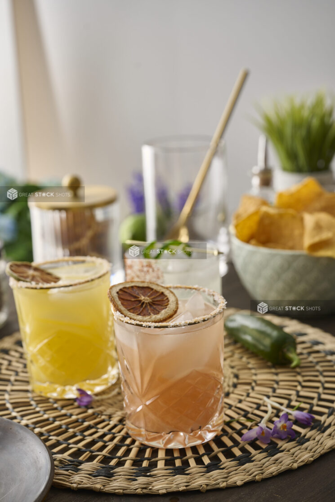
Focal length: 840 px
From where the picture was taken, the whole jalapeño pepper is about 29.3 inches away.
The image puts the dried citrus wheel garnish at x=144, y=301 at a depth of 25.0 inches.
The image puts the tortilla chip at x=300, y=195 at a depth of 33.8 inches.
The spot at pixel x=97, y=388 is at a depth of 28.3 inches.
